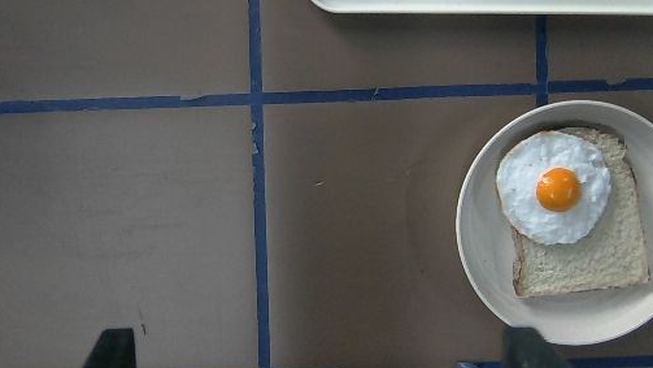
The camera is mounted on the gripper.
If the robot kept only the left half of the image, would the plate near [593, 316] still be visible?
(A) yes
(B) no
B
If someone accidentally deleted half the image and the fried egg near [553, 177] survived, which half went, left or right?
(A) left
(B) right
A
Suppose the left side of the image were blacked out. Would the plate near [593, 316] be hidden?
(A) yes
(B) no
B
